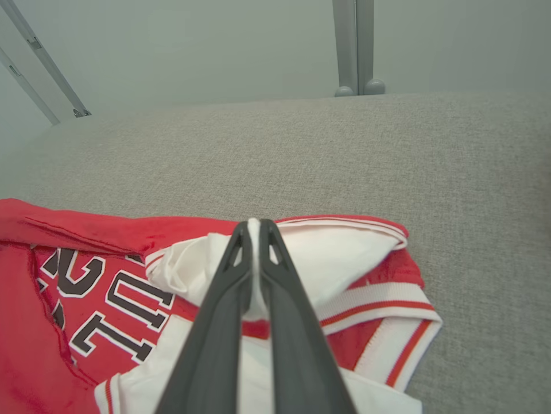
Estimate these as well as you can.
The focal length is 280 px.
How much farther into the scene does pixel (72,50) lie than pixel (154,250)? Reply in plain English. 59.6 centimetres farther.
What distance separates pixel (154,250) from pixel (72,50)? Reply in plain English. They're about 95.5 centimetres apart.
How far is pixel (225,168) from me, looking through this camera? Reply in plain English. I'd estimate 27.2 centimetres.
